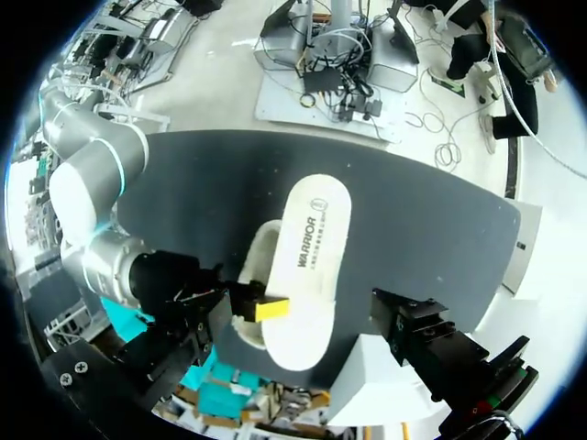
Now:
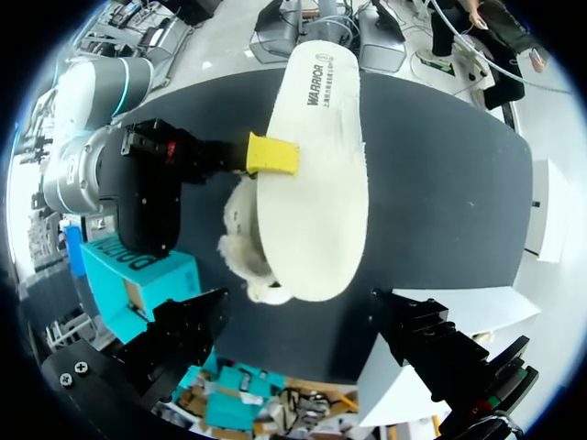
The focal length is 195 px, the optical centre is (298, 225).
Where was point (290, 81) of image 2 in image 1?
[285, 240]
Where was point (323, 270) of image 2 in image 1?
[299, 357]
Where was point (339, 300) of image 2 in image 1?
hidden
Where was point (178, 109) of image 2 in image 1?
[179, 161]
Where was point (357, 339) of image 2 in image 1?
[330, 361]
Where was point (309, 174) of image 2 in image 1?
[295, 313]
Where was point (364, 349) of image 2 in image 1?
[335, 368]
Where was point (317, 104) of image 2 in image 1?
[305, 265]
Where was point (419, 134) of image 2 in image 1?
[405, 222]
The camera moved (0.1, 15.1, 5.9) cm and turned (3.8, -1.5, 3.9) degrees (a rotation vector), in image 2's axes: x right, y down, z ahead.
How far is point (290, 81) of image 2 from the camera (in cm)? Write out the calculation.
In image 1: (285, 240)
Lens distortion: too large to triangulate
Depth by eye ≈ 13.2 cm
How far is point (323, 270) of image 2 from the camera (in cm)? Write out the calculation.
In image 1: (299, 357)
Lens distortion: too large to triangulate
Depth by eye ≈ 14.0 cm
